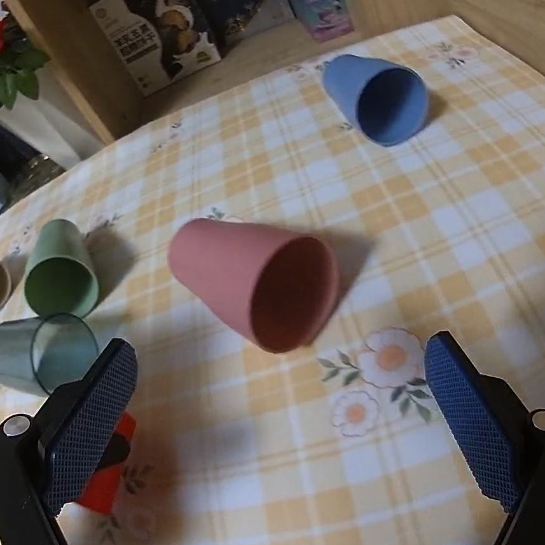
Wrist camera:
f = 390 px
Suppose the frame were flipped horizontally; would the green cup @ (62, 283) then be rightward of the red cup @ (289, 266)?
yes
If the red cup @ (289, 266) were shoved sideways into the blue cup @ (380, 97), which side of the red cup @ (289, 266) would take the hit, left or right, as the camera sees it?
right
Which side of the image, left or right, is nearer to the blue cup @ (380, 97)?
right
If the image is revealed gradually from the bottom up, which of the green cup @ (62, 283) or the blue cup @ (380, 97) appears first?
the green cup
